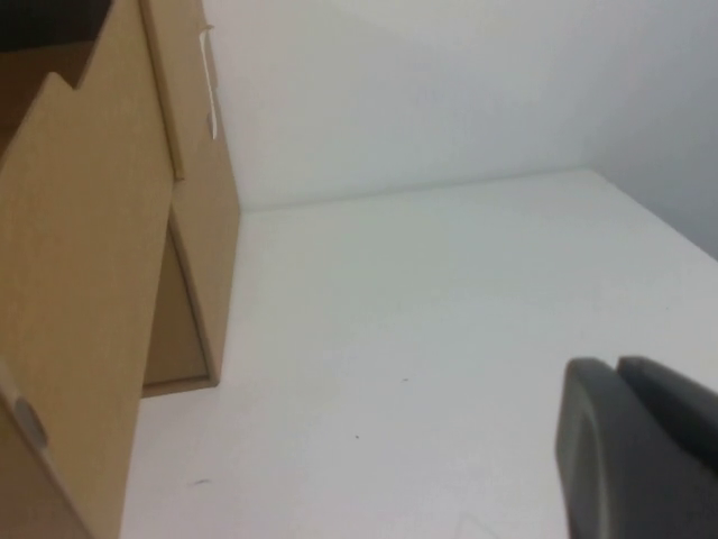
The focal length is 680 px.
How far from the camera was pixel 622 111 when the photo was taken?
72.7cm

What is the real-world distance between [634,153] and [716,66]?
0.379 ft

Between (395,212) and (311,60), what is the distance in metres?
0.179

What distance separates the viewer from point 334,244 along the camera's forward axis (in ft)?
2.204

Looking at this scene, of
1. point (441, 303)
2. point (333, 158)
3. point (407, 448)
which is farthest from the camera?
point (333, 158)

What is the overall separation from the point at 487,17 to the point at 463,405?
1.350 feet

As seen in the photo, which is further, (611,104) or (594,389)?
(611,104)

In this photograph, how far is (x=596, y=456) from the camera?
6.5 cm

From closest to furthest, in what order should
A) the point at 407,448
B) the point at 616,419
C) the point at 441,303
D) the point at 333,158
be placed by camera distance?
the point at 616,419 → the point at 407,448 → the point at 441,303 → the point at 333,158

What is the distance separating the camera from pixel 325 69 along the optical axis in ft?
2.191

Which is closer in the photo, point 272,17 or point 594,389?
point 594,389

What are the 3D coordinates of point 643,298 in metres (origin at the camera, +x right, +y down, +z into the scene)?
(0.222, 0.016, 0.518)

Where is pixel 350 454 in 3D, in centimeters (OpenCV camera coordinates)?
(0.0, 10.3, 39.3)

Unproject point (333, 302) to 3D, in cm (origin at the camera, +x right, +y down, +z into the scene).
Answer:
(-1.4, 2.1, 56.3)

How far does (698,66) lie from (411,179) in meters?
0.317

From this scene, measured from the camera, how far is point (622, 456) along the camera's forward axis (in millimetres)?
67

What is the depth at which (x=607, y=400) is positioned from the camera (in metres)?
0.088

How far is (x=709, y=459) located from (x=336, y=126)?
65.8cm

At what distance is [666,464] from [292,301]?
51.5 centimetres

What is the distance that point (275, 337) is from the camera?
0.522 meters

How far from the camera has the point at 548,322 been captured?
1.640ft

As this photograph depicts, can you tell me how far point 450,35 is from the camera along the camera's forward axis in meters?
0.663
